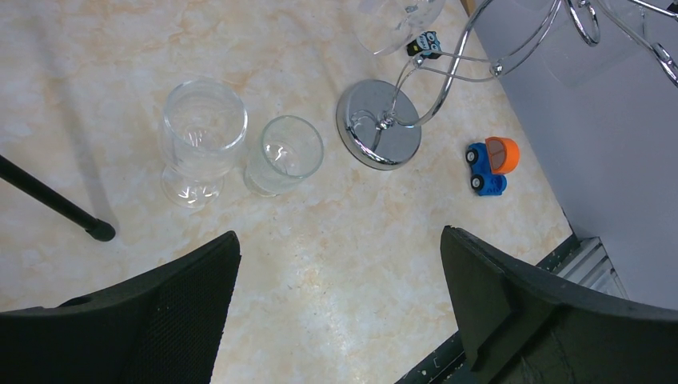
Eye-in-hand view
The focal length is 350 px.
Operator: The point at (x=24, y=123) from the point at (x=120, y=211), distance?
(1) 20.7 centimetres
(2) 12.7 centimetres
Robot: 2
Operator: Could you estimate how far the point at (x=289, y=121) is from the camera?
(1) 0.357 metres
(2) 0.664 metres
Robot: 1
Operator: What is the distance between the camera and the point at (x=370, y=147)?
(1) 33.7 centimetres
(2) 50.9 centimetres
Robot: 2
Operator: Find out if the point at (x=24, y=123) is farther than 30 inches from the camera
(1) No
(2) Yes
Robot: 1
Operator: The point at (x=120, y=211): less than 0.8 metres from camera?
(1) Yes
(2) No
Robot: 1
